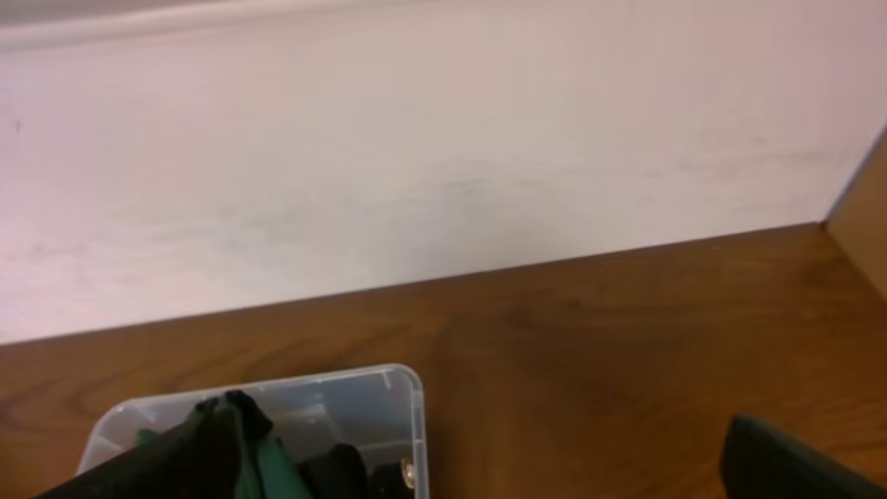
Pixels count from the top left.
How far must the arm move sideways so the gripper is aligned with the container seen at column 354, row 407? [centimeters]
Answer: 11.9 cm to the left
If we only count the gripper's forward direction, how far is the container from the fingertips? [centimeters]
Answer: 29.0 cm
